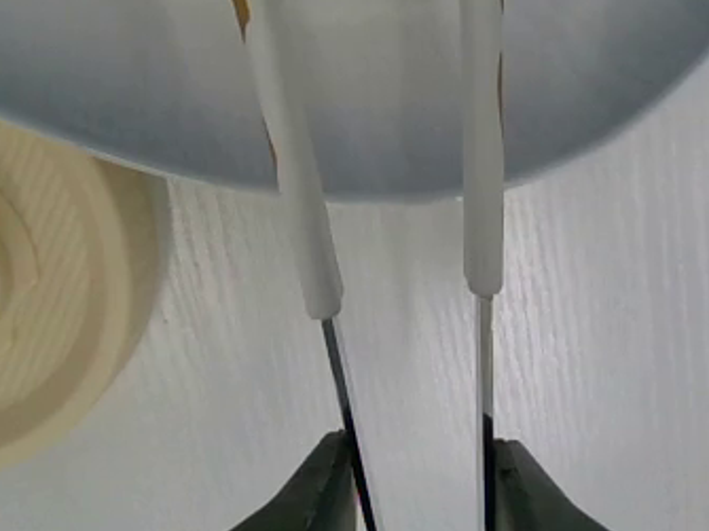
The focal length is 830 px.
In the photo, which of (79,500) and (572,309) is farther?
(79,500)

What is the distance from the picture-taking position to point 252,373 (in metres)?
0.222

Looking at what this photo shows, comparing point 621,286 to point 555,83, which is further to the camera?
point 621,286

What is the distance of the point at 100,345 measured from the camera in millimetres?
204

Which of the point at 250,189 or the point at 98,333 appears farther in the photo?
the point at 98,333

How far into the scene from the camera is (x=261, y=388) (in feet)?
0.731

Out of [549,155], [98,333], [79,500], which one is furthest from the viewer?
[79,500]

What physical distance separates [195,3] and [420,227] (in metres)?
0.071

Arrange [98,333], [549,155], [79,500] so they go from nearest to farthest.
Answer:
[549,155]
[98,333]
[79,500]

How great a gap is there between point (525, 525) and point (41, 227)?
14.3cm

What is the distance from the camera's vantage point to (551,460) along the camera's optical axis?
0.741 feet

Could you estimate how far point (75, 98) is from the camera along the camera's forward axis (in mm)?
177

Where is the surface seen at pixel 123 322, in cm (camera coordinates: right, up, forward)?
(-5.4, -1.4, 20.3)

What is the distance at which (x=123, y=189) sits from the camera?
7.82 inches

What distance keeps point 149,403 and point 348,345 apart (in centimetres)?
5.6

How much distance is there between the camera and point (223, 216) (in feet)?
0.687

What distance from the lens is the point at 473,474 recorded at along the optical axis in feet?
0.747

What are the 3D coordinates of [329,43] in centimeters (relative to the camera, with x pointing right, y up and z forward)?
(-0.5, 4.8, 18.7)

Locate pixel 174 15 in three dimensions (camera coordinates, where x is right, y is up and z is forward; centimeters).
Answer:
(-3.8, 5.3, 18.8)

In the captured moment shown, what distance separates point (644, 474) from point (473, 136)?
11.6 centimetres

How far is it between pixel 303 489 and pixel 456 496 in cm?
12.7

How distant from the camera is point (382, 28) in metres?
0.186
